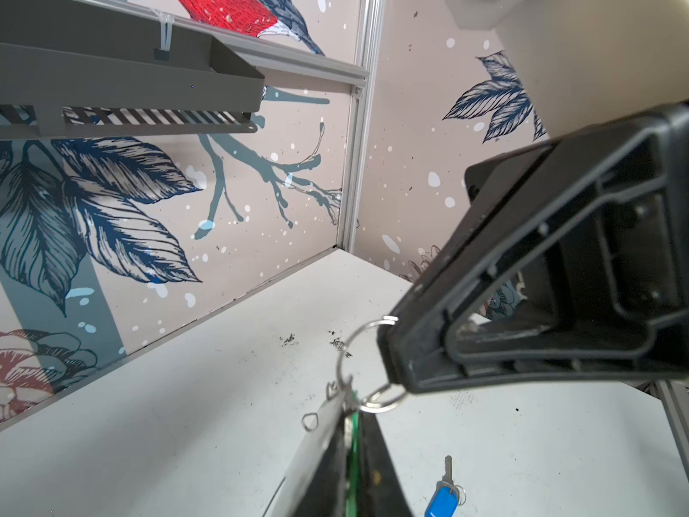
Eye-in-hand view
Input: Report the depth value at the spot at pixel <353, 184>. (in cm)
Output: 80.3cm.
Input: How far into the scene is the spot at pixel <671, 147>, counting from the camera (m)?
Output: 0.065m.
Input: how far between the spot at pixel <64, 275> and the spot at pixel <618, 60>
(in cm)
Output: 54.3cm.
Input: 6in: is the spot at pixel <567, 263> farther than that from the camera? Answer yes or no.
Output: No.
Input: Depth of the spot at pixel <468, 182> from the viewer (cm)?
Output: 13.2cm.
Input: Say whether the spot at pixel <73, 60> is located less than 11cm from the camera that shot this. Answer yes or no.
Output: No.
